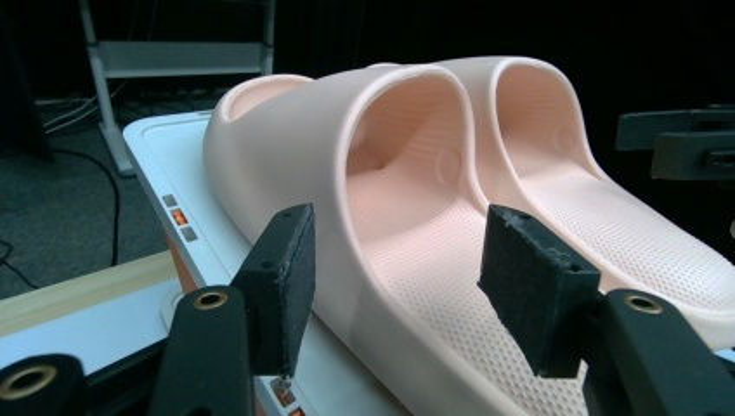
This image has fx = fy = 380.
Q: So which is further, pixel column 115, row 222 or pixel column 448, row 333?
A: pixel column 115, row 222
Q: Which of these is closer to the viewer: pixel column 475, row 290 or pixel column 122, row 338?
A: pixel column 475, row 290
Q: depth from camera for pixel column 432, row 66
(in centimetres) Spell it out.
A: fifteen centimetres
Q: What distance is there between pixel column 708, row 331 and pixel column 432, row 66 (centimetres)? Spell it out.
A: fifteen centimetres
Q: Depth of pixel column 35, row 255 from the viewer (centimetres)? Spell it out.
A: one hundred twelve centimetres
